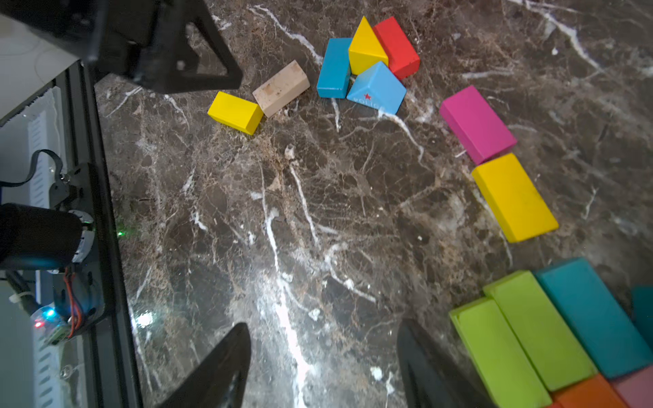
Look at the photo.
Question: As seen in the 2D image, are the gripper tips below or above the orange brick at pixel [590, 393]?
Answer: In the 2D image, the gripper tips are above the orange brick at pixel [590, 393].

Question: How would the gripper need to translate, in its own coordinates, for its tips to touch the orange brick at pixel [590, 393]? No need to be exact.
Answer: Shift 157 mm right, 69 mm down and 13 mm forward.

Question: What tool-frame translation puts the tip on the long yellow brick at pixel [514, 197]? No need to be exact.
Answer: That's 141 mm right, 14 mm up and 94 mm forward.

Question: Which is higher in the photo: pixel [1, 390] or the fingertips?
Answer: The fingertips are higher in the photo.

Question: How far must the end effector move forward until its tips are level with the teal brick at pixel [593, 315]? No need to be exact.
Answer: About 39 mm along the axis.

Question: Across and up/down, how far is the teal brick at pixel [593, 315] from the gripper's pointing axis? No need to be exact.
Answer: The in-plane displacement from the gripper axis to the teal brick at pixel [593, 315] amounts to 169 mm right and 37 mm down.

